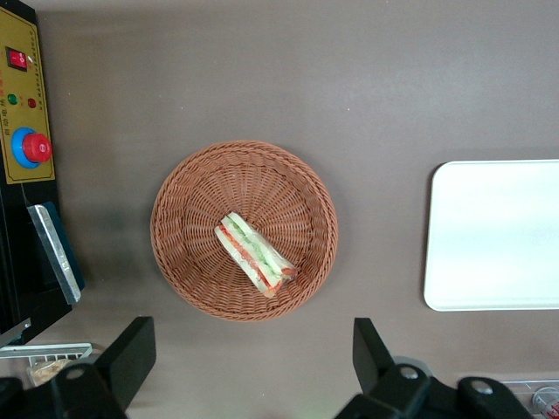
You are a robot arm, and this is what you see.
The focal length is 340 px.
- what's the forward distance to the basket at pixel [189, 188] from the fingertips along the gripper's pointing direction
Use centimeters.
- About 39.8 centimeters
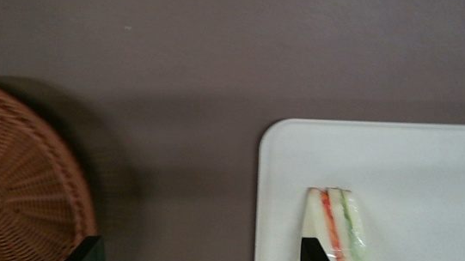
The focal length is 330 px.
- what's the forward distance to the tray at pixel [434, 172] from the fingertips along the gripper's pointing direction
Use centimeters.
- About 17.6 centimeters
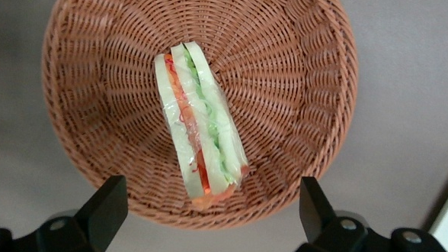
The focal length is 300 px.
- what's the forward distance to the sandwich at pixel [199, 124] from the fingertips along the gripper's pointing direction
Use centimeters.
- About 7.8 centimeters
